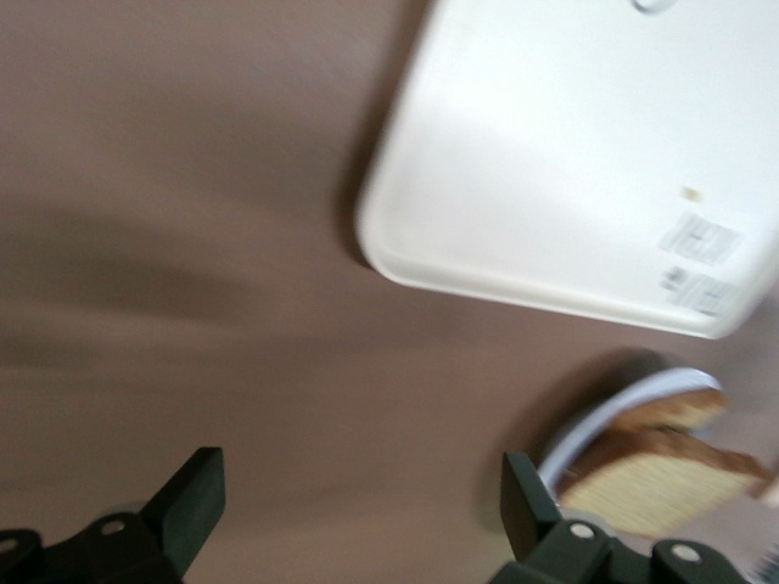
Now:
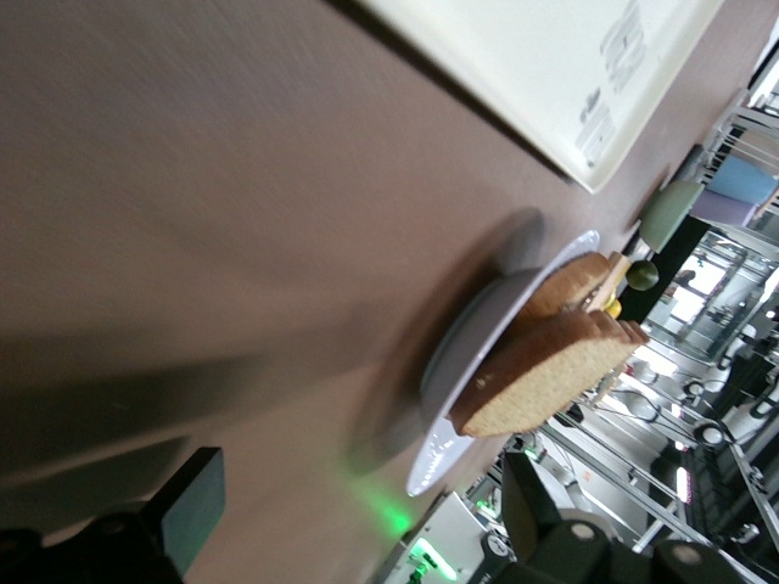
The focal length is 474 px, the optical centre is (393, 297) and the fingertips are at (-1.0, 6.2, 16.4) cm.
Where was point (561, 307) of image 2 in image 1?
[642, 428]
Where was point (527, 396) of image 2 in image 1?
[618, 495]
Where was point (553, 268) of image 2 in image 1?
[643, 396]
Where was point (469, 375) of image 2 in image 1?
[557, 465]
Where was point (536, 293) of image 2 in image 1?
[622, 415]
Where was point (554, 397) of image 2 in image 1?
[654, 504]
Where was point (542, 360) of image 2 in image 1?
[615, 465]
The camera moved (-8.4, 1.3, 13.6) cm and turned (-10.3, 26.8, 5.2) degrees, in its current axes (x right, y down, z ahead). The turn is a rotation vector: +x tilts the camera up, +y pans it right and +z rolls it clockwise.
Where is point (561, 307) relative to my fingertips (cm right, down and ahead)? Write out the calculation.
In image 1: (642, 428)
Lens distortion: small
Without the rotation = (642, 428) rotated by (10.3, -26.8, -5.2) degrees = (403, 318)
Disparity in x = 403 - 561 = -158 px
Pixels from centre = 403 - 393 = 10 px
Depth = (focal length * move right - pixels from centre * move ahead) / disparity = (474 * (-8.4) - 10 * 13.6) / (-158) = (-3981.6 - 136) / (-158) = -4117.6 / (-158) = 26.1 cm
Right of the camera = (x - centre x) * depth / focal length = (561 - 393) * 26.1 / 474 = 9.3 cm
Down from the camera = (y - centre y) * depth / focal length = (307 - 297) * 26.1 / 474 = 0.6 cm
Offset = (right, down, depth) - fingertips = (9.3, 0.6, 26.1) - (-1.0, 6.2, 16.4) = (10.3, -5.6, 9.7) cm
Between the fingers? no
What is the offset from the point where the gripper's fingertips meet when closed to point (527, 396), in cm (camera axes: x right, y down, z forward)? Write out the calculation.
In image 1: (618, 495)
Lens distortion: small
Without the rotation = (618, 495) rotated by (10.3, -26.8, -5.2) degrees = (387, 377)
Disparity in x = 387 - 527 = -140 px
Pixels from centre = 387 - 393 = -6 px
Depth = (focal length * move right - pixels from centre * move ahead) / disparity = (474 * (-8.4) - (-6) * 13.6) / (-140) = (-3981.6 - (-81.6)) / (-140) = -3900 / (-140) = 27.9 cm
Right of the camera = (x - centre x) * depth / focal length = (527 - 393) * 27.9 / 474 = 7.9 cm
Down from the camera = (y - centre y) * depth / focal length = (396 - 297) * 27.9 / 474 = 5.8 cm
Offset = (right, down, depth) - fingertips = (7.9, 5.8, 27.9) - (-1.0, 6.2, 16.4) = (8.9, -0.4, 11.5) cm
Between the fingers? no
